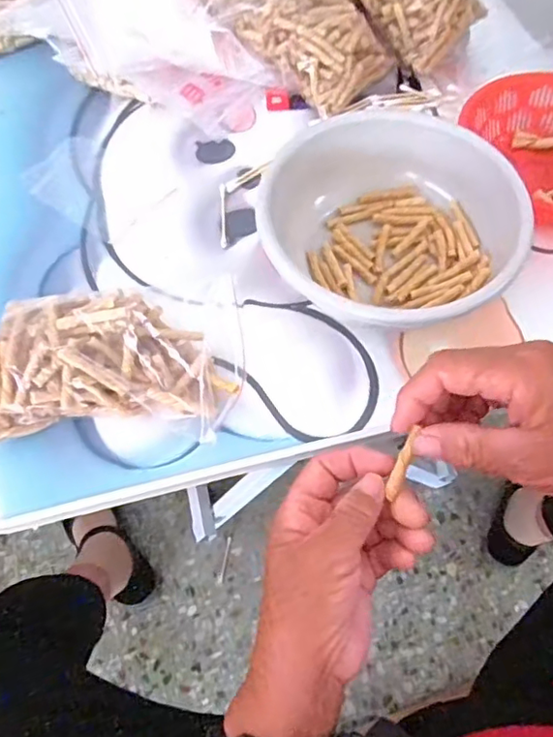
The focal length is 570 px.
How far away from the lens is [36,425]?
406mm

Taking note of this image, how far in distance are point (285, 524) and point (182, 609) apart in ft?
2.041

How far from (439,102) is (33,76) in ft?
1.331

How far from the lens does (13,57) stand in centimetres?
63.2

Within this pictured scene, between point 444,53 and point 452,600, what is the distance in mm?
702

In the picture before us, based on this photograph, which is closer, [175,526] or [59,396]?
[59,396]

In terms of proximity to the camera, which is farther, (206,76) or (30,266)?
(206,76)

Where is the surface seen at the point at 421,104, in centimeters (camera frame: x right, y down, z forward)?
(14.1, -25.1, 56.4)

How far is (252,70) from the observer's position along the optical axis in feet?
1.875

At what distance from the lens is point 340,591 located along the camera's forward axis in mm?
260

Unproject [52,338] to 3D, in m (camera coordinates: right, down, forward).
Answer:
(-0.144, -0.018, 0.383)

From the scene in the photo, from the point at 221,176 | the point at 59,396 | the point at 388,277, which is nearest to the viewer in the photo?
the point at 59,396

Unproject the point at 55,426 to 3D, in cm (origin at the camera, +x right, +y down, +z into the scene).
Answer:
(-15.5, 4.3, 41.2)

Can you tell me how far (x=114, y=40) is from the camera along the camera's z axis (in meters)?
0.545

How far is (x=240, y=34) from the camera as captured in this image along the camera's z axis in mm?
566

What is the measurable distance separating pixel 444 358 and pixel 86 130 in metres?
0.462

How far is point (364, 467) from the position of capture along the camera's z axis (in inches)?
12.16

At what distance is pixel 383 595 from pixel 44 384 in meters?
0.635

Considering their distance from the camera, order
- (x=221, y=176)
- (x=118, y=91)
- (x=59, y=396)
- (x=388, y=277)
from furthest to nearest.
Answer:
(x=118, y=91)
(x=221, y=176)
(x=388, y=277)
(x=59, y=396)

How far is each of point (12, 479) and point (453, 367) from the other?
30.5 centimetres

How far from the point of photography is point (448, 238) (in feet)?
1.512

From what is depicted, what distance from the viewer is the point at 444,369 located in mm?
262

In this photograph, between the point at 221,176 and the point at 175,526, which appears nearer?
the point at 221,176
